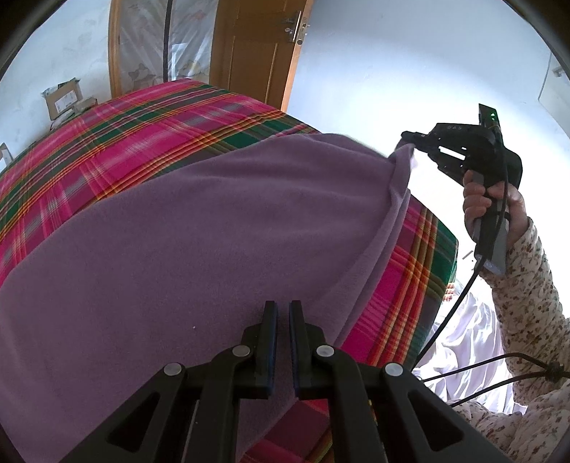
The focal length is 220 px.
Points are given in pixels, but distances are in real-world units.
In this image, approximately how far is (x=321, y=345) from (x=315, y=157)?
182 mm

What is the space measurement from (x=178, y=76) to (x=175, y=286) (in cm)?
199.6

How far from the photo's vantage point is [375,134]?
3.655ft

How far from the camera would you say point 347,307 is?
0.448 feet

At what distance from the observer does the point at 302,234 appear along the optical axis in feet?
0.542

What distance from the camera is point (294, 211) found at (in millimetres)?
177

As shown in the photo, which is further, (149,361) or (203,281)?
(203,281)

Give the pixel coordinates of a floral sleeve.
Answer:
(532, 284)

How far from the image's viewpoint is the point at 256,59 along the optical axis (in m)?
0.991

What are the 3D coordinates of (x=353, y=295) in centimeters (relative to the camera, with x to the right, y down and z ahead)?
(4.7, 4.4, 14.3)

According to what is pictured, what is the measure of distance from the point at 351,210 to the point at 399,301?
91 mm

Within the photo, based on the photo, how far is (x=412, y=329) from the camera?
0.481 feet

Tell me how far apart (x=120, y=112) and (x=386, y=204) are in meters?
0.501

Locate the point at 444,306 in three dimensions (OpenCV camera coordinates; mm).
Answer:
(364, 162, 383)

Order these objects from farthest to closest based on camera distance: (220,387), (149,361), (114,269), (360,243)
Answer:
(360,243)
(114,269)
(149,361)
(220,387)

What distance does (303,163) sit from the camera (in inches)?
8.23

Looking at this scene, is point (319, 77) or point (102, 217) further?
point (319, 77)

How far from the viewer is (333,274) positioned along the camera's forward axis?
0.150 m
